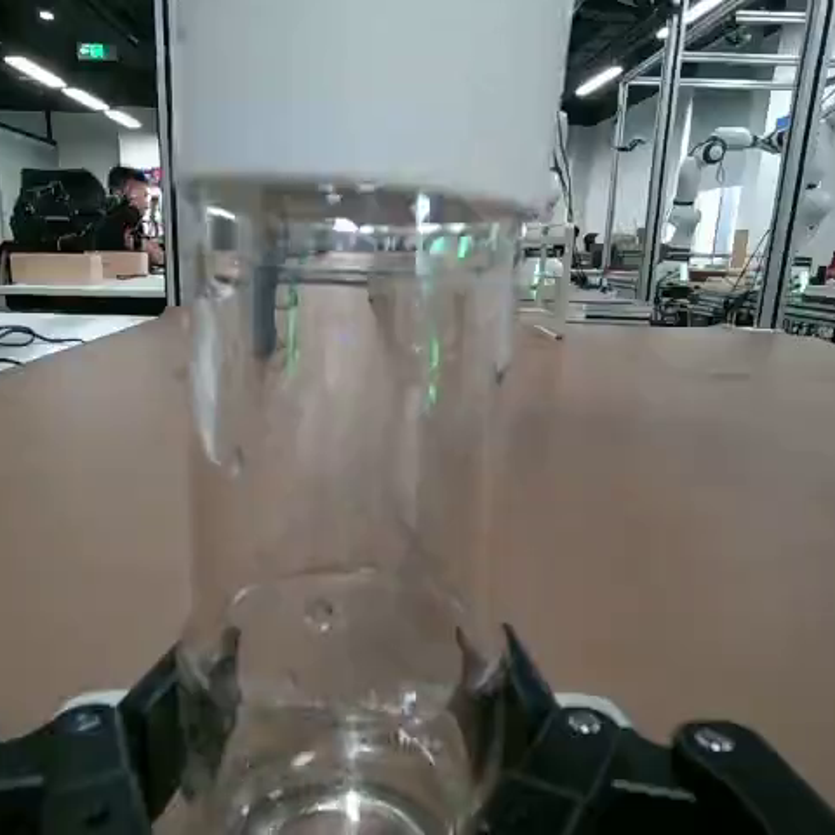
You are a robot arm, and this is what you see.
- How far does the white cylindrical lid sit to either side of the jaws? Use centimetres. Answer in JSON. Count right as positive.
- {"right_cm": 1.3}
